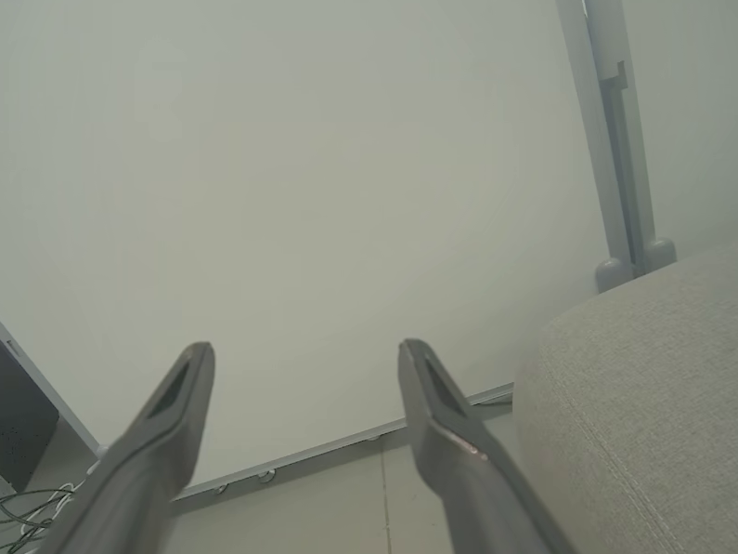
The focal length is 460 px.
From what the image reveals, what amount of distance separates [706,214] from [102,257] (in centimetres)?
92.7

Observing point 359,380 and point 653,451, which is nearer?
point 653,451

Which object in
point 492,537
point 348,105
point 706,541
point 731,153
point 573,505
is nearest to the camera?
point 492,537

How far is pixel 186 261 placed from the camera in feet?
2.279

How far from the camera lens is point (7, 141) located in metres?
0.606

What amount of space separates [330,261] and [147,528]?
25.90 inches

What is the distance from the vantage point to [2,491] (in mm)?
1211

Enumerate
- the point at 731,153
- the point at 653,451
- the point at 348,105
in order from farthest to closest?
1. the point at 731,153
2. the point at 348,105
3. the point at 653,451

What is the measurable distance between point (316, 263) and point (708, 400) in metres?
0.513

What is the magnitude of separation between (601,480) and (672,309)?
6.47 inches

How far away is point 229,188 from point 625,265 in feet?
2.020

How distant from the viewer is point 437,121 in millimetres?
662

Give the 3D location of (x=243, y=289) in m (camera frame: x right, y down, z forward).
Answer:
(-0.204, 0.020, 0.720)

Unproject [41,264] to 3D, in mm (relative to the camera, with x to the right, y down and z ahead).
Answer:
(-531, -24, 671)

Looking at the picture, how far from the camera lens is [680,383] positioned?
0.336m

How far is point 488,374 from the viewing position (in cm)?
81.8

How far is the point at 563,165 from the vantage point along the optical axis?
0.702 meters

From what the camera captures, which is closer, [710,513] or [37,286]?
[710,513]

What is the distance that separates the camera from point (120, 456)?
0.068 metres

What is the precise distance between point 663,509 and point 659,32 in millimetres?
613

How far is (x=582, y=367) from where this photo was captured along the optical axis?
407mm

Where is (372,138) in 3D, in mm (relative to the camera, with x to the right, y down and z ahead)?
(3, -194, 661)

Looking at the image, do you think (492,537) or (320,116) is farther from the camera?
(320,116)
